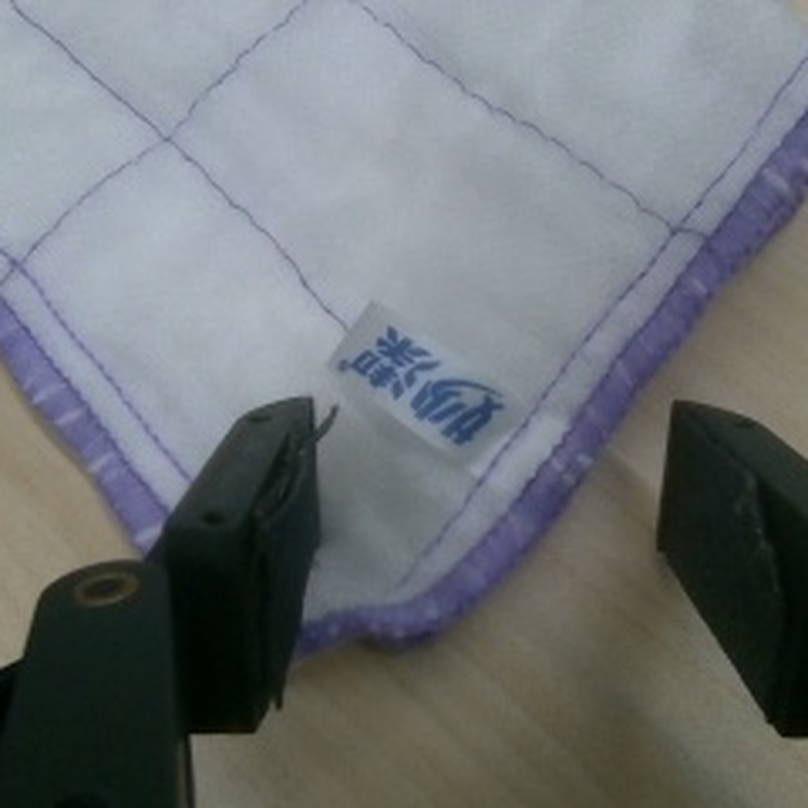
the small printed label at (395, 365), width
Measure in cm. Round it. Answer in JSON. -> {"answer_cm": 1}
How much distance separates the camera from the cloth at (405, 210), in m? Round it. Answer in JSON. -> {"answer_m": 0.12}
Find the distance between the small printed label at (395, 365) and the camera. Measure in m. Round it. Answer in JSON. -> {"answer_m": 0.10}
